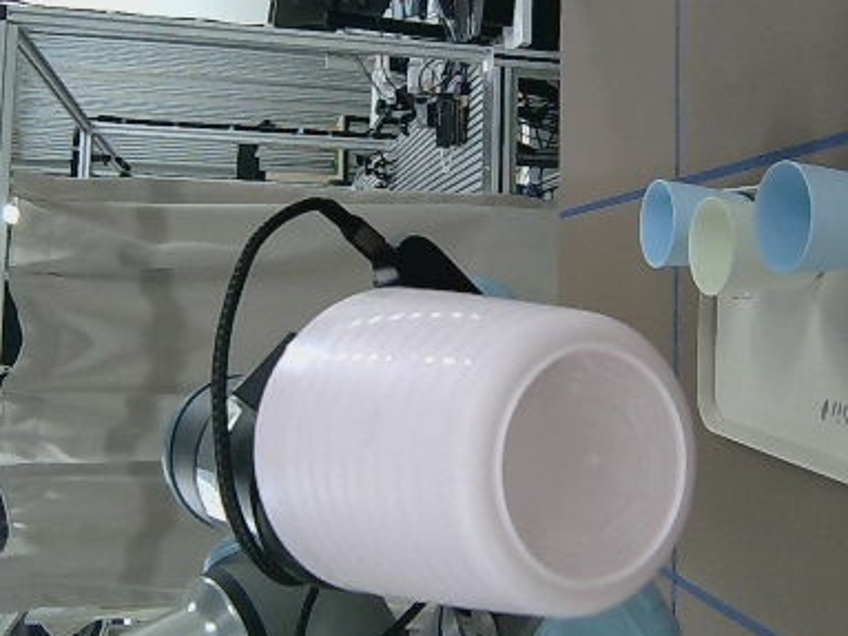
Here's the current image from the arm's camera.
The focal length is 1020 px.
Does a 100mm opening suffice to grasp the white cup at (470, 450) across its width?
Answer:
yes
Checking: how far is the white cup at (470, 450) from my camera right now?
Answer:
about 22.2cm
